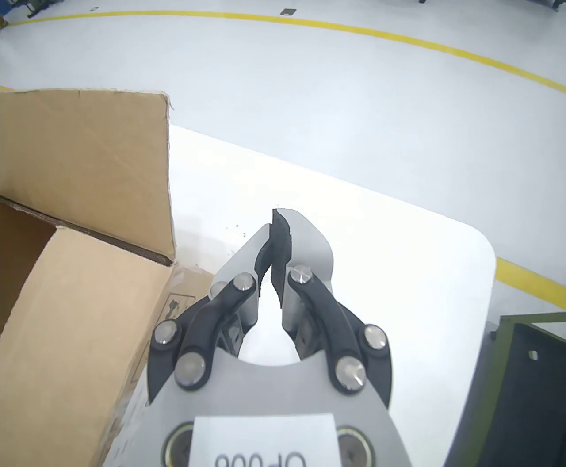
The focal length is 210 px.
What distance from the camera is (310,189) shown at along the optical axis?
0.36 m

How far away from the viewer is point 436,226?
1.004ft

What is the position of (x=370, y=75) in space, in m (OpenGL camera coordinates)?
(0.626, 0.965, -1.278)

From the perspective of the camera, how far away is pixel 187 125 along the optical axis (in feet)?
4.30

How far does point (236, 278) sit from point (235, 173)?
334 mm

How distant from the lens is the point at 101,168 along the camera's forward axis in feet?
0.51

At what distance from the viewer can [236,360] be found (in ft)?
0.20

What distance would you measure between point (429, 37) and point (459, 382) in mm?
2116

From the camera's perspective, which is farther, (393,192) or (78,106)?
(393,192)

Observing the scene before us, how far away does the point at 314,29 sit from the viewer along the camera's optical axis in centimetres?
152.3

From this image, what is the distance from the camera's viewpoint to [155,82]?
151.9 centimetres

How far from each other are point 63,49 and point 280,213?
3.49 meters

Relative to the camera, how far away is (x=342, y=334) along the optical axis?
0.07 m

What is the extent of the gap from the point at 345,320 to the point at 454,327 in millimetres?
301

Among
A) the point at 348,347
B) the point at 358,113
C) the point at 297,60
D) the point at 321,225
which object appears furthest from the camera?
the point at 297,60

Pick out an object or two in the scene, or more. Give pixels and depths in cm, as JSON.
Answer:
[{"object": "white table", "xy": [376, 230], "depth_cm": 31.7}]

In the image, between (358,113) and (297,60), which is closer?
(358,113)

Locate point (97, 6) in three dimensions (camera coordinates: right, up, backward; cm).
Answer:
(-219.8, 281.6, -236.3)
